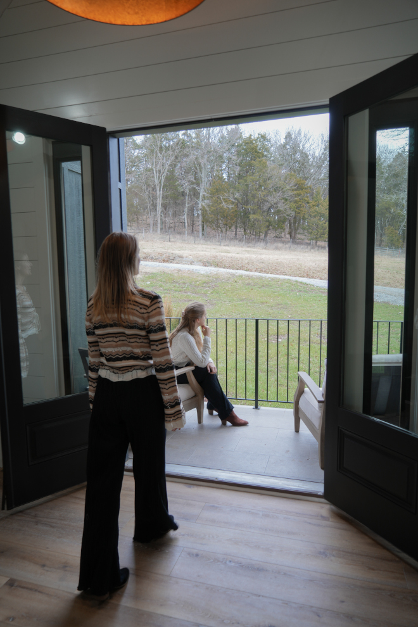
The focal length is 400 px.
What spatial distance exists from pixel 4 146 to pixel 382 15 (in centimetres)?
205

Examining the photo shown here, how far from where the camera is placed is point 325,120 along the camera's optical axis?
20.3ft

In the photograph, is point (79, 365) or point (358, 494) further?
point (79, 365)

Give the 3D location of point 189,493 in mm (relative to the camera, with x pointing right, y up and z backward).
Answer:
(-121, -1086, -2416)

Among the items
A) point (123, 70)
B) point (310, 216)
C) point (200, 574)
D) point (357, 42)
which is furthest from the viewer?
point (310, 216)

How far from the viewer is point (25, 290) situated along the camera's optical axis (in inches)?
92.4

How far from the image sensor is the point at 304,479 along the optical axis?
2.61m

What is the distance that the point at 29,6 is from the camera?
254 centimetres

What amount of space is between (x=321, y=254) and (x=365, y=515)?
5.61m

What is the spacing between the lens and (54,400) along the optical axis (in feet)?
7.84

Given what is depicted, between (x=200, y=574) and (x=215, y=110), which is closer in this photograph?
(x=200, y=574)

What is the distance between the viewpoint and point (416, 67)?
1.70 meters

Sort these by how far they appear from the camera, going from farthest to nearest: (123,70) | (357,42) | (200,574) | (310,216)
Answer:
1. (310,216)
2. (123,70)
3. (357,42)
4. (200,574)

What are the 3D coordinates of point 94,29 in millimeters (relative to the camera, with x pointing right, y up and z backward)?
(-715, 1767, -2484)

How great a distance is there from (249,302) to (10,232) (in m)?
5.90

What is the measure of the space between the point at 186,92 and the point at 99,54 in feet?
2.07

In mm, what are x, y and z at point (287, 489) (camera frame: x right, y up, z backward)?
(474, -1059, -2398)

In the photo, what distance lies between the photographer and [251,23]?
2.21 m

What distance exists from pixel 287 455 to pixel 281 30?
2738 millimetres

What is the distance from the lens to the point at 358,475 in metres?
2.08

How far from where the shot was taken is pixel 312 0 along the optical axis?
2.10 m

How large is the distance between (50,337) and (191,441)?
57.7 inches

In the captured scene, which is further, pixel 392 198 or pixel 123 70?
pixel 123 70
